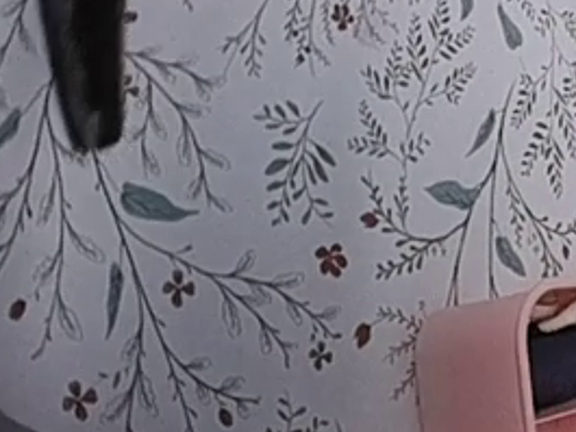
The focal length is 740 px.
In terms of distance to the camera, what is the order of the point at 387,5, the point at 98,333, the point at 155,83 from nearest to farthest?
the point at 98,333 < the point at 155,83 < the point at 387,5

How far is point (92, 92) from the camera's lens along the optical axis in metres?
0.078

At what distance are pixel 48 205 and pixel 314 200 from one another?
126 millimetres

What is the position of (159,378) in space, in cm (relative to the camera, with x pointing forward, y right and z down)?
(29.6, -5.4, 6.5)

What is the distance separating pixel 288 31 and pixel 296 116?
0.044 metres

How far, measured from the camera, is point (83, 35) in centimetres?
7.5

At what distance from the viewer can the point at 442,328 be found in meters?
0.347

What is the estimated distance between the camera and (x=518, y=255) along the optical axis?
1.371ft

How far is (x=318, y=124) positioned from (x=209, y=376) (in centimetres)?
13.2

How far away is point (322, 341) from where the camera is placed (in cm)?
34.0

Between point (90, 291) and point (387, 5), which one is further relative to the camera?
point (387, 5)

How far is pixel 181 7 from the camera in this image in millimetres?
330

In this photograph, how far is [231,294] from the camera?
32.0 centimetres

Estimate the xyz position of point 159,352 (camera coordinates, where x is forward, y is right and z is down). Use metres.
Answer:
(0.298, -0.053, 0.055)

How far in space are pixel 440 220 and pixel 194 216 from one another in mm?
142

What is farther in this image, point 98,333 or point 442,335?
point 442,335

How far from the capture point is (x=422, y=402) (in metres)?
0.354

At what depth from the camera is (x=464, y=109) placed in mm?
414

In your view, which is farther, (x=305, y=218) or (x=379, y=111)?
(x=379, y=111)

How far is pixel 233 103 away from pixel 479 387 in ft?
0.558

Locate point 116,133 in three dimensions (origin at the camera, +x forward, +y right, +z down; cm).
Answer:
(8.3, -2.0, -0.9)

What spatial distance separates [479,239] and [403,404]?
0.349ft

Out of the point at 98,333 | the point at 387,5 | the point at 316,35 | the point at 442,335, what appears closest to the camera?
the point at 98,333
